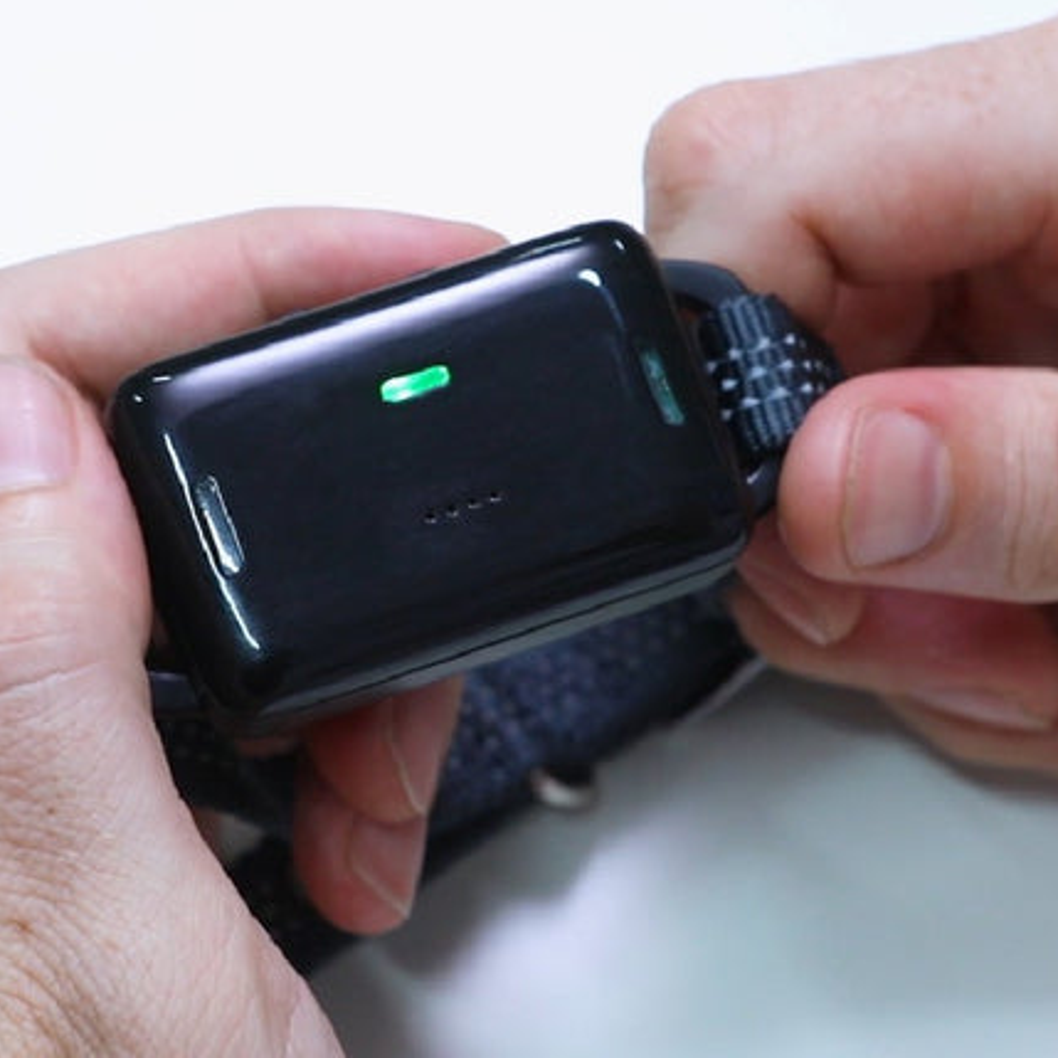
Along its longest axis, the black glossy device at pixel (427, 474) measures 66mm.
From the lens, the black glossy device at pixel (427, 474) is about 294mm away.
